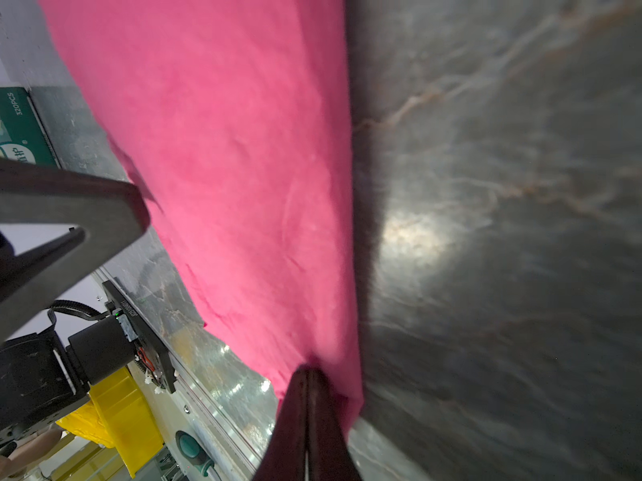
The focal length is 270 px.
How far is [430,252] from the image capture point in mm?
57

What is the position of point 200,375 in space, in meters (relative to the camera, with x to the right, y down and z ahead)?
(-0.100, 0.104, 0.221)

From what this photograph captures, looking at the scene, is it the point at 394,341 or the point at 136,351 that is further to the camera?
the point at 136,351

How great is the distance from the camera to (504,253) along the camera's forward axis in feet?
0.16

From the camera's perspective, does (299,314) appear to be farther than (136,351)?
No

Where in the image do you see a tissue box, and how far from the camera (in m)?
(8, 124), 0.283 m

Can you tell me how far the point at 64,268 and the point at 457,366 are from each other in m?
0.11

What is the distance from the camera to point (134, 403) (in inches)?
23.95

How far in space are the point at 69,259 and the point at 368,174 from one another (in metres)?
0.09

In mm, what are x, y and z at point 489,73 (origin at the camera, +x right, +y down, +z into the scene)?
(25, -23, 41)

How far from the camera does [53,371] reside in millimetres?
262

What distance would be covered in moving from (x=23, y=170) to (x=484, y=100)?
11.1 centimetres

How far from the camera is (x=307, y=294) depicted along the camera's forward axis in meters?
0.07

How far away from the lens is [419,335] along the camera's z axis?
0.219 ft

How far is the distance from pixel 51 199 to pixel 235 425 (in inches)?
7.78

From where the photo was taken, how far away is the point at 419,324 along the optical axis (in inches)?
2.59

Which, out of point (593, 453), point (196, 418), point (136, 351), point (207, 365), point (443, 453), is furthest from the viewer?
point (136, 351)

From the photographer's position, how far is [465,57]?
4.2cm
